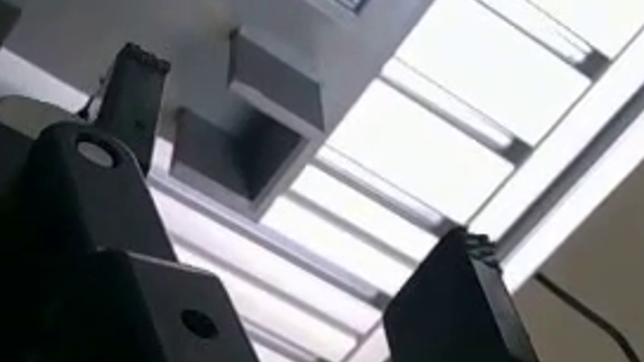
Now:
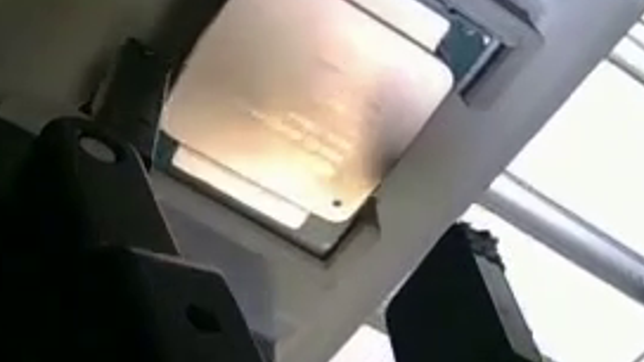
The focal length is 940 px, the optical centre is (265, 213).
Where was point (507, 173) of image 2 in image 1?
out of view
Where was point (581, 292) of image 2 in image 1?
[525, 54]
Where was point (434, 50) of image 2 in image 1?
out of view
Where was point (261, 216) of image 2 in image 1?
out of view
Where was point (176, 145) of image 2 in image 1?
out of view
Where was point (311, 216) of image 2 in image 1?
out of view
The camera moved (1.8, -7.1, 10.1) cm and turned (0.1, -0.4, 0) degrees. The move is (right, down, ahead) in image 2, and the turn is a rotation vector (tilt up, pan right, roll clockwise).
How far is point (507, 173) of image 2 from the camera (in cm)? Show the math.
Same point in image 1: out of view, so can't triangulate
Estimated depth ≈ 19.8 cm
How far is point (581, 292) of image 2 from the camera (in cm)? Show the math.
Same point in image 1: (525, 54)
Lens distortion: small
Without the rotation = (525, 54) rotated by (-0.1, 0.4, 0) degrees = (532, 55)
Parallax in y = 55 - 292 = -237 px
Pixels from centre = 55 - 213 = -158 px
Depth = (focal length * move down - pixels from centre * move ahead) / parallax = (940 * (-7.1) - (-158) * 10.1) / (-237) = (-6674 - (-1595.8)) / (-237) = -5078.2 / (-237) = 21.4 cm
